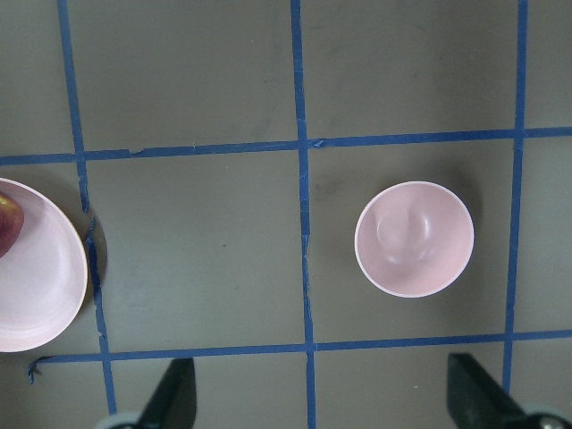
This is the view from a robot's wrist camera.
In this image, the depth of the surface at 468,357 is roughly 5.5 in.
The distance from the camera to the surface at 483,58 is 17.0 in.
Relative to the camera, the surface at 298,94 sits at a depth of 17.3 in.
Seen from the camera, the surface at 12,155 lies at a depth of 17.6 in.
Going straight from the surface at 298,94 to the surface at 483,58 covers 7.8 in.
